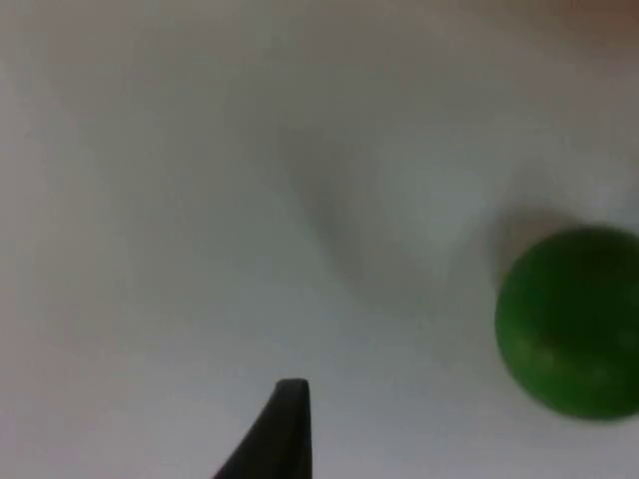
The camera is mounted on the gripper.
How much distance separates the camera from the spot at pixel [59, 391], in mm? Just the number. 177
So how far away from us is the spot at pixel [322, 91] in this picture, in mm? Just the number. 157
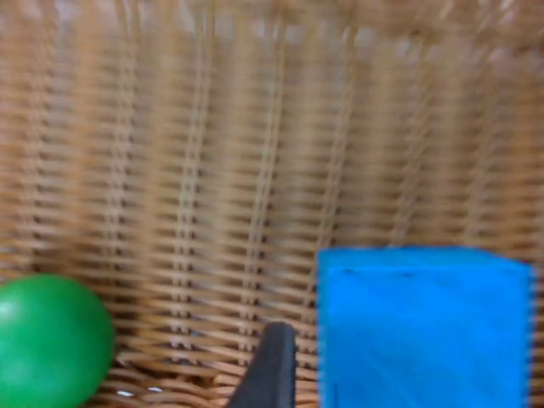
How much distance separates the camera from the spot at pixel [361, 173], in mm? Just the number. 175
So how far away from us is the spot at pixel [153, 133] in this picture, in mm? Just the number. 176
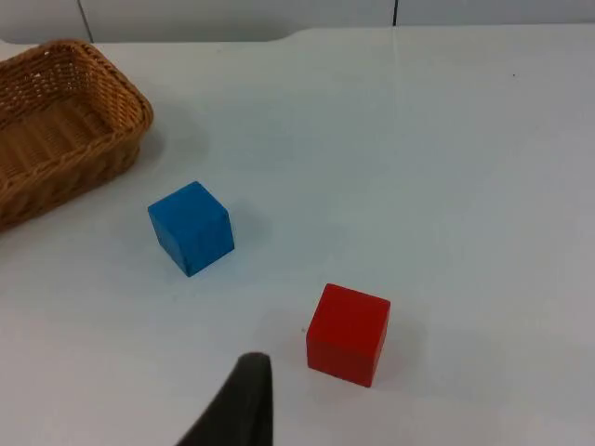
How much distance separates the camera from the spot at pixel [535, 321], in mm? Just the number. 447
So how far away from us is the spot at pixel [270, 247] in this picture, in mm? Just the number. 503
